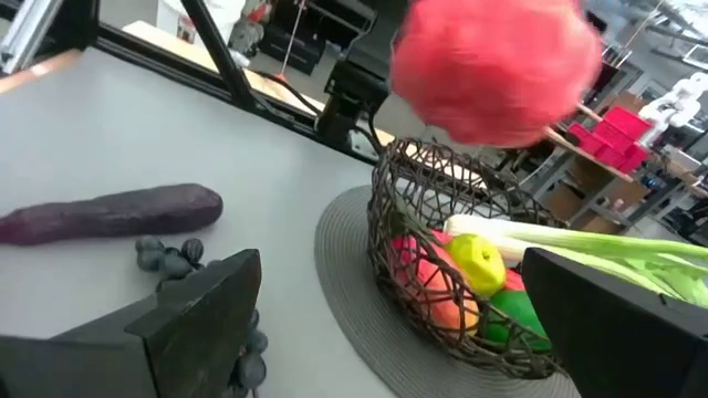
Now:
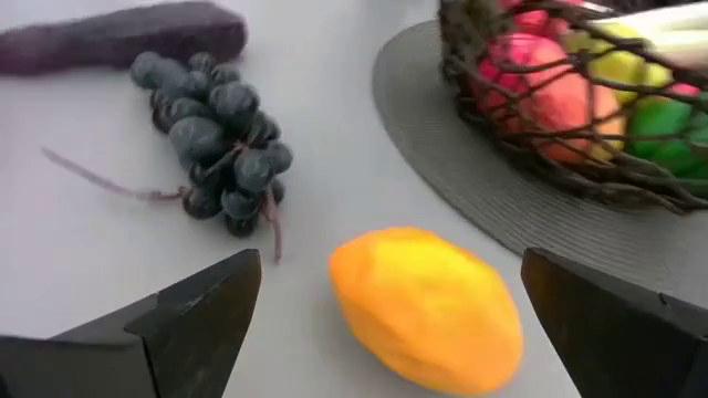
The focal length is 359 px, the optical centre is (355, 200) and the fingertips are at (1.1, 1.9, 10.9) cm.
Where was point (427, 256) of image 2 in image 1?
out of view
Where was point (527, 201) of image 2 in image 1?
[422, 363]
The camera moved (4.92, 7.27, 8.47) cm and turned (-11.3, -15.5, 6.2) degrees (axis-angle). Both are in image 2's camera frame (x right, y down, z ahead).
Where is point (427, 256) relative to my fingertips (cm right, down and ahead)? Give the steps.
Same point in image 1: out of view, so can't triangulate
Estimated depth ≈ 12.8 cm
Right of the camera = (x − centre x) × depth / focal length = (427 − 355) × 12.8 / 359 = 2.6 cm
Down from the camera = (y − centre y) × depth / focal length = (256 − 200) × 12.8 / 359 = 2.0 cm
Offset = (right, down, depth) − fingertips = (2.6, 2.0, 12.8) − (1.1, 1.9, 10.9) = (1.5, 0.1, 1.9) cm
Between the fingers? no
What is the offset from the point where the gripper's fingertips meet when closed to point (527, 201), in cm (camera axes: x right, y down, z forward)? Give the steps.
Same point in image 1: (422, 363)
Lens distortion: small
With the camera's turn undone = (422, 363) rotated by (11.3, 15.5, -6.2) degrees = (537, 281)
Disparity in y = 281 − 201 = 80 px
Pixels from centre = 281 − 200 = 81 px
Depth = (focal length × move down − pixels from centre × move ahead) / disparity = (359 × 7.27 − 81 × 8.47) / 80 = (2609.93 − 686.07) / 80 = 1923.86 / 80 = 24.0 cm
Right of the camera = (x − centre x) × depth / focal length = (527 − 355) × 24.0 / 359 = 11.5 cm
Down from the camera = (y − centre y) × depth / focal length = (201 − 200) × 24.0 / 359 = 0.1 cm
Offset = (right, down, depth) − fingertips = (11.5, 0.1, 24.0) − (1.1, 1.9, 10.9) = (10.4, -1.8, 13.1) cm
Between the fingers? no
